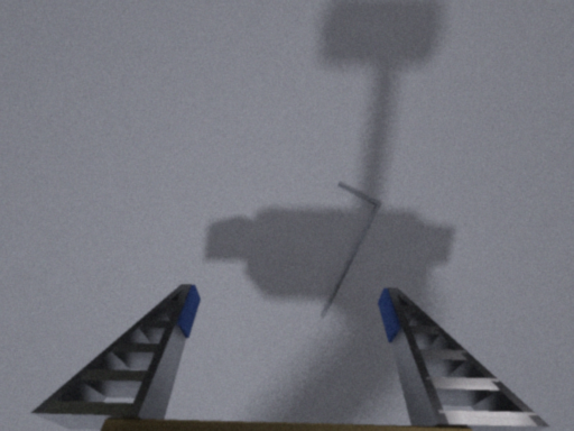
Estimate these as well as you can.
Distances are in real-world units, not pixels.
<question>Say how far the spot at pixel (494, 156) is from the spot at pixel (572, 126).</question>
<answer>5.2 centimeters</answer>
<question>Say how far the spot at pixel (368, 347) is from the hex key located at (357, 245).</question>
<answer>6.9 centimeters</answer>
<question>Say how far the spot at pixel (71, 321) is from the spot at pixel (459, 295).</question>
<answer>25.7 centimeters</answer>
